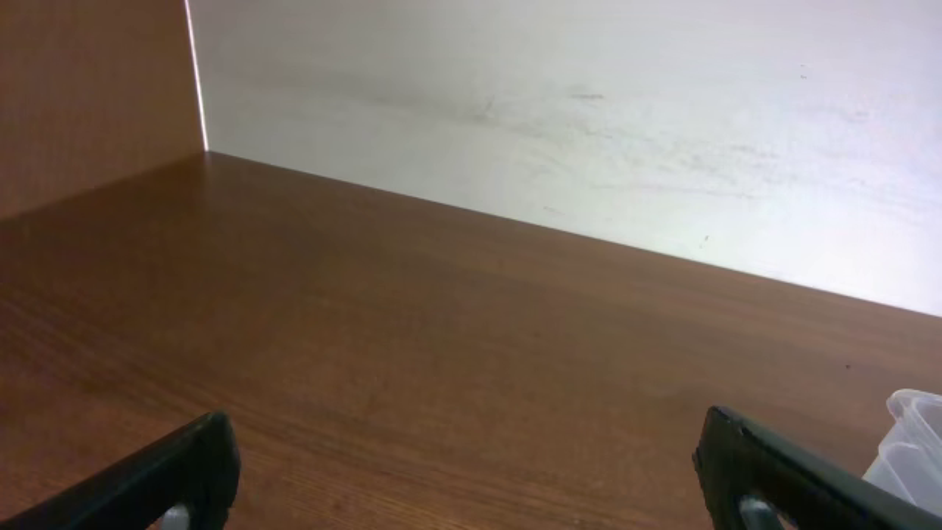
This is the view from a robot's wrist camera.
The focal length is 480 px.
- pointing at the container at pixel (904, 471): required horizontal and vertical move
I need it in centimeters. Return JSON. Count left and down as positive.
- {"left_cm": -21.9, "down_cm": 12.7}
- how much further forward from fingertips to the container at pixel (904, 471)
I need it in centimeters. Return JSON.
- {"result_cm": 9.9}
